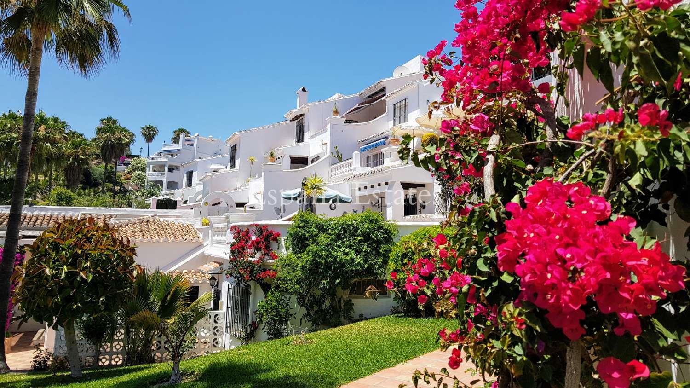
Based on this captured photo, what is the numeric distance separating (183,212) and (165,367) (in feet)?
59.8

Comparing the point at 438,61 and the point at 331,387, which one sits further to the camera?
the point at 331,387

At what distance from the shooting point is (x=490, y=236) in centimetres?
237

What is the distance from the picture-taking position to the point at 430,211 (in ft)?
75.5

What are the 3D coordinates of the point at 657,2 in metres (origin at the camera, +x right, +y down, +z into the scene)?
(1.31, -0.80, 1.76)

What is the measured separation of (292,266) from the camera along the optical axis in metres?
13.8

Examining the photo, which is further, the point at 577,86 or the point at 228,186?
the point at 228,186

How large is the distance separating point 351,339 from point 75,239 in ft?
24.5

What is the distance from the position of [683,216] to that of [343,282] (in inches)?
480

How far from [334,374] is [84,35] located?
14.5 metres

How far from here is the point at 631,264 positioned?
1.63 m

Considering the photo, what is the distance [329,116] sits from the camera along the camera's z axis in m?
41.0

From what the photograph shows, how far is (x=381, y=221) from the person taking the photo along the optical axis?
14.7m

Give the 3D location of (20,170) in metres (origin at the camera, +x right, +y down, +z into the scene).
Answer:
(-10.55, -0.75, 13.59)

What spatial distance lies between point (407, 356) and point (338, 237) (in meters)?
5.78

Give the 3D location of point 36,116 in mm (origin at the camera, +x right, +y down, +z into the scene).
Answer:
(-24412, -6117, 33156)

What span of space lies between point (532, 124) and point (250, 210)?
25.2 m

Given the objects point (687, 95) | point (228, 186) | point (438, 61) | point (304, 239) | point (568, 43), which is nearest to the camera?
point (568, 43)

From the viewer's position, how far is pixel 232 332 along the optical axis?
1563 cm

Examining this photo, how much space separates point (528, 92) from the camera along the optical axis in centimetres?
331

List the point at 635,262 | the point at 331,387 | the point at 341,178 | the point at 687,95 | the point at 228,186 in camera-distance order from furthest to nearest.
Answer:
the point at 228,186 → the point at 341,178 → the point at 331,387 → the point at 687,95 → the point at 635,262

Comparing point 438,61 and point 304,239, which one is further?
point 304,239

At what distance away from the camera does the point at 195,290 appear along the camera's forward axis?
19.5m
